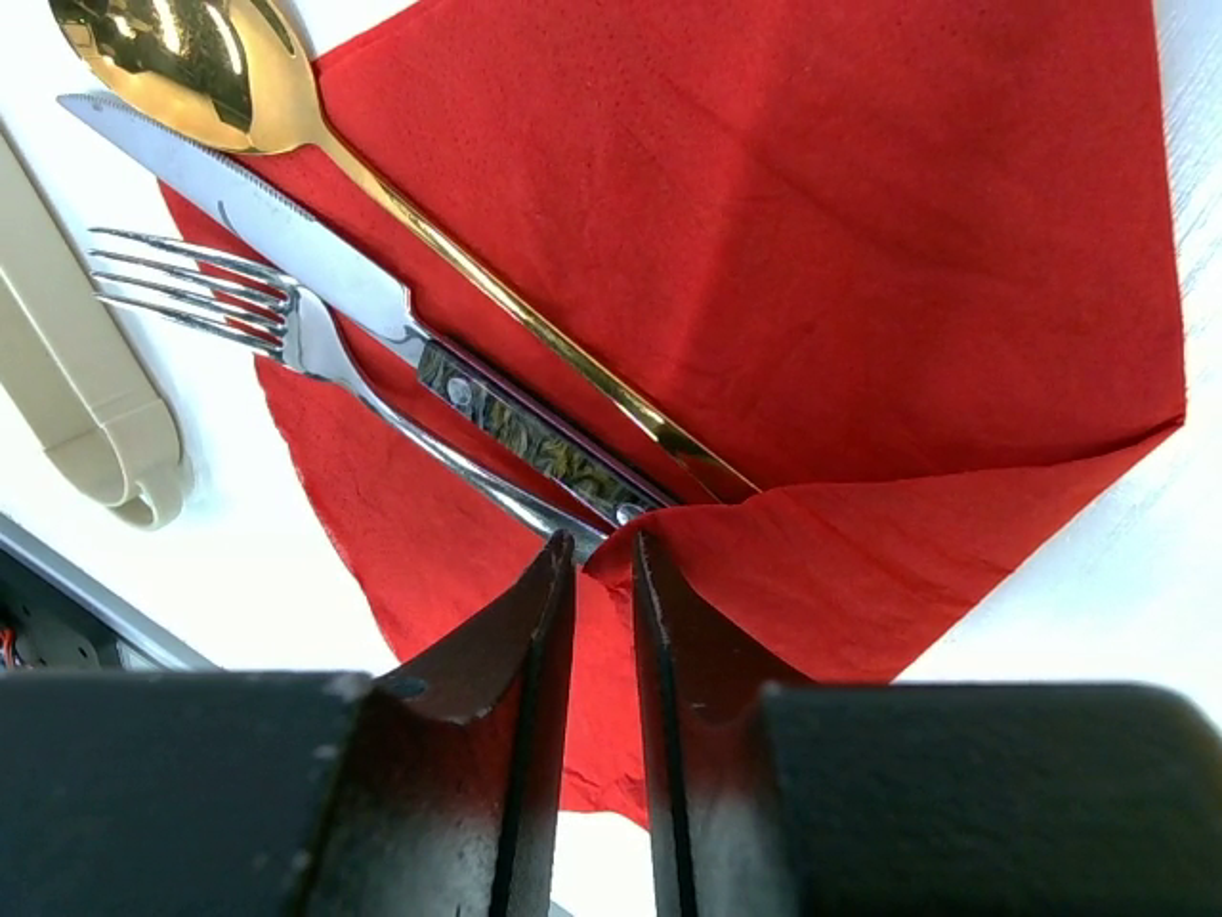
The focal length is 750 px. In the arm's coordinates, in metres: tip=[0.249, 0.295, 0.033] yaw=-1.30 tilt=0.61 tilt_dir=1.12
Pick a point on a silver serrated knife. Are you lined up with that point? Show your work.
Silver serrated knife: pixel (273, 224)
Where the gripper would land if it went straight down: (621, 525)
Gap right in the image ≈ -0.089 m
Gap up in the image ≈ 0.054 m
Image right, in the arm's axes = (cos(yaw), sin(yaw)) = (cos(-1.30), sin(-1.30)) = (0.267, -0.964)
Image up, in the arm's axes = (-sin(yaw), cos(yaw)) = (0.964, 0.267)
Move = gap right × image right + gap up × image up = -0.089 × (0.267, -0.964) + 0.054 × (0.964, 0.267) = (0.028, 0.100) m
Target = tip + move = (0.249, 0.295) + (0.028, 0.100) = (0.277, 0.395) m
Length of the move = √(0.028² + 0.100²) = 0.104 m
Lined up (within 0.02 m)? 0.104 ≥ 0.02, so no
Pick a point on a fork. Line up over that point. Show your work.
Fork: pixel (270, 314)
Where the gripper would land if it went straight down: (621, 525)
Gap right in the image ≈ -0.099 m
Gap up in the image ≈ 0.031 m
Image right, in the arm's axes = (cos(yaw), sin(yaw)) = (cos(-1.30), sin(-1.30)) = (0.267, -0.964)
Image up, in the arm's axes = (-sin(yaw), cos(yaw)) = (0.964, 0.267)
Move = gap right × image right + gap up × image up = -0.099 × (0.267, -0.964) + 0.031 × (0.964, 0.267) = (0.003, 0.104) m
Target = tip + move = (0.249, 0.295) + (0.003, 0.104) = (0.252, 0.399) m
Length of the move = √(0.003² + 0.104²) = 0.104 m
Lined up before moving (within 0.02 m)? 0.104 ≥ 0.02, so no
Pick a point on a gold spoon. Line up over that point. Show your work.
Gold spoon: pixel (214, 67)
Where the gripper would land if it went straight down: (621, 525)
Gap right in the image ≈ -0.081 m
Gap up in the image ≈ 0.085 m
Image right, in the arm's axes = (cos(yaw), sin(yaw)) = (cos(-1.30), sin(-1.30)) = (0.267, -0.964)
Image up, in the arm's axes = (-sin(yaw), cos(yaw)) = (0.964, 0.267)
Move = gap right × image right + gap up × image up = -0.081 × (0.267, -0.964) + 0.085 × (0.964, 0.267) = (0.060, 0.101) m
Target = tip + move = (0.249, 0.295) + (0.060, 0.101) = (0.309, 0.396) m
Length of the move = √(0.060² + 0.101²) = 0.117 m
Lined up before moving (within 0.02 m)? 0.117 ≥ 0.02, so no
